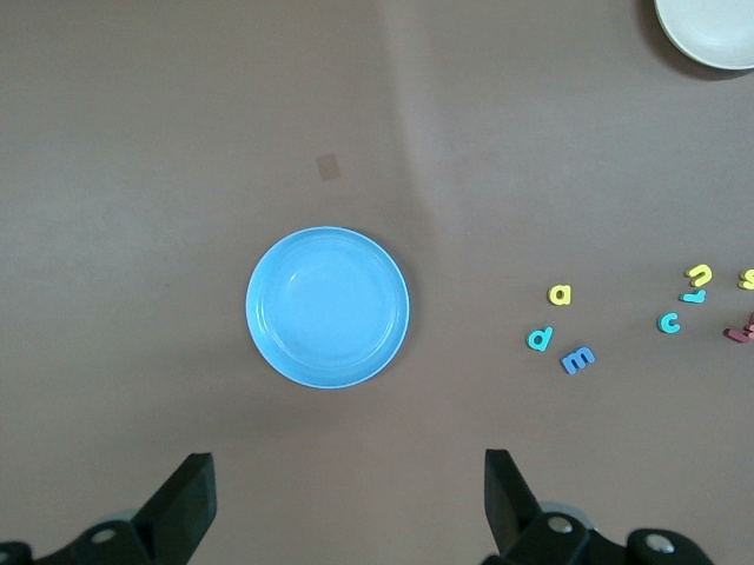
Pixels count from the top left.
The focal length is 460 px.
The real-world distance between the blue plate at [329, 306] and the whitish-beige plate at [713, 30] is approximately 55.7 centimeters.
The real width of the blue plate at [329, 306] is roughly 20.0 centimeters.
